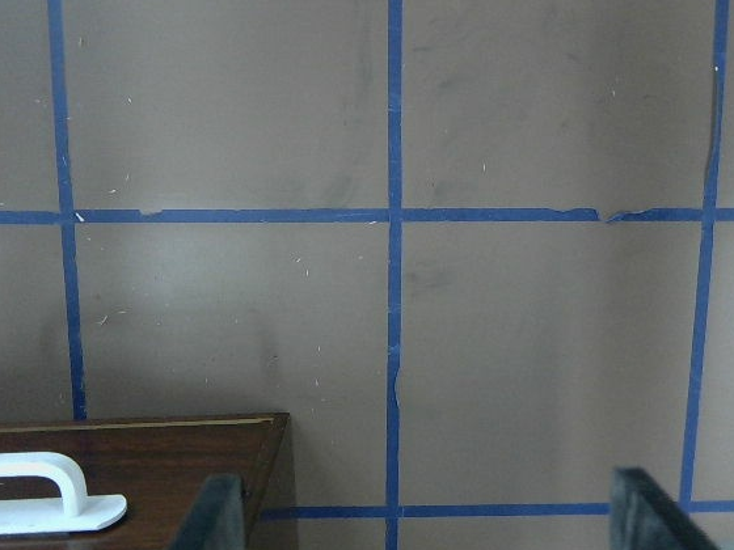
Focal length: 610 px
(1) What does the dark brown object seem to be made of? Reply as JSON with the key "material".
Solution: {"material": "wood"}
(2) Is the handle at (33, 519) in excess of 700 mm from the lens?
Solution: no
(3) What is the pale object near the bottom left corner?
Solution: A white handle
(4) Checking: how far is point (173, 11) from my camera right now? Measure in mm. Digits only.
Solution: 429
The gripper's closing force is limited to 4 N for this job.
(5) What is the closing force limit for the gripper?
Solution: The closing force limit is 4 N.
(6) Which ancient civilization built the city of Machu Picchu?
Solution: Machu Picchu was built by the Inca civilization.
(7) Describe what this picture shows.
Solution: A grey surface is marked into a grid with blue tape, with a dark brown wooden object bearing a white handle at the lower left and gripper tips at the bottom edge.
